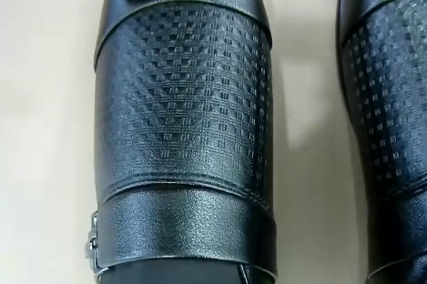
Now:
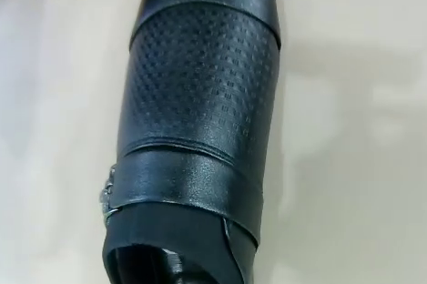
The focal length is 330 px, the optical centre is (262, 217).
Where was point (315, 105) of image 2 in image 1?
[71, 272]
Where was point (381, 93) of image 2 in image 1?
hidden
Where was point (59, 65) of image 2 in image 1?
out of view
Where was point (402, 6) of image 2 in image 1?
hidden
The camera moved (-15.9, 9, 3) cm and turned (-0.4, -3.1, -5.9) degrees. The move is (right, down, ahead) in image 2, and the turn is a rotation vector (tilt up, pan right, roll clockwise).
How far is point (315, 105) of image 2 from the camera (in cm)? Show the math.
In image 1: (71, 272)
Lens distortion: too large to triangulate
Depth by eye ≈ 18.4 cm
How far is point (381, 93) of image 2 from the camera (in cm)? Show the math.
In image 1: hidden, so can't triangulate
Depth by eye ≈ 17.6 cm
